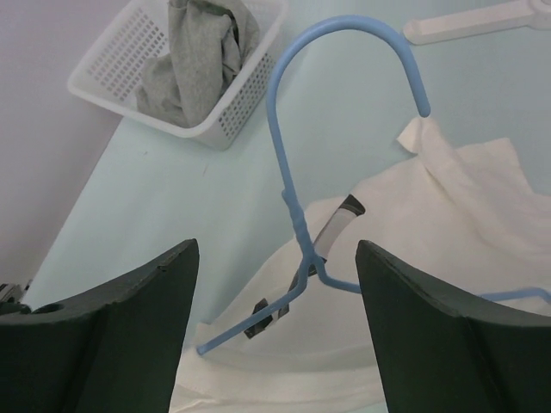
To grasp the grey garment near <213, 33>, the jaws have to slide left.
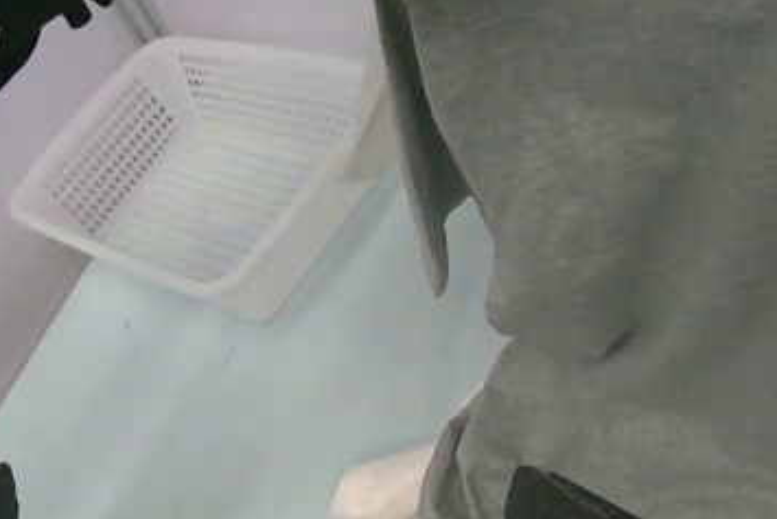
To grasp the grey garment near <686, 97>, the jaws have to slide right.
